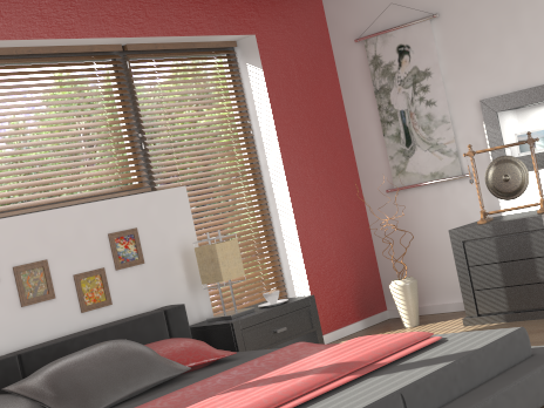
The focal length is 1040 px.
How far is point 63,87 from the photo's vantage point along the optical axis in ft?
19.6

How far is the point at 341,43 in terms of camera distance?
24.3ft

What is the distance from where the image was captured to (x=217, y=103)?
270 inches

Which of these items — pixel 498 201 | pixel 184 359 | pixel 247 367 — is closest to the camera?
pixel 247 367

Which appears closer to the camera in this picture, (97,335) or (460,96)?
(97,335)

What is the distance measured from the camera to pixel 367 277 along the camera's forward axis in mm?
7368

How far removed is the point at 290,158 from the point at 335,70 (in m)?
0.90

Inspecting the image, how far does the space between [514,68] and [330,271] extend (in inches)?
71.8

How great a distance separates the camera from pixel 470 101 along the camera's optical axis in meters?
6.79

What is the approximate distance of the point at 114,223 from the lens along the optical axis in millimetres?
5636

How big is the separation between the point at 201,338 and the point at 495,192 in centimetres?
205

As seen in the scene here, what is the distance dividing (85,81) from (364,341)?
2.56m

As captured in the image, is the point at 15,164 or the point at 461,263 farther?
the point at 461,263

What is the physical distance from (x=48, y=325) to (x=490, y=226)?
8.68 ft

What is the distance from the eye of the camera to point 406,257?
7308 millimetres

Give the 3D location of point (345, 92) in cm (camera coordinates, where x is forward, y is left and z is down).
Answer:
(745, -53, -80)

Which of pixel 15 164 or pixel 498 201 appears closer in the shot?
pixel 15 164

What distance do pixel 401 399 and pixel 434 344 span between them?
77cm

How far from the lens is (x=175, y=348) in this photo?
4.93m

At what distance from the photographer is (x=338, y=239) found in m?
7.18

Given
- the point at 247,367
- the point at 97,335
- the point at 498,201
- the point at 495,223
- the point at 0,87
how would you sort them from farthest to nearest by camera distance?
the point at 498,201, the point at 495,223, the point at 0,87, the point at 97,335, the point at 247,367

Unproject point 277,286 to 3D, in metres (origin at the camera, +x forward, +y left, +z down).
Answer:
(6.90, -0.04, 0.55)

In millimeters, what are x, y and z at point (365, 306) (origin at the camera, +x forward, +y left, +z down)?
(7294, -658, 723)
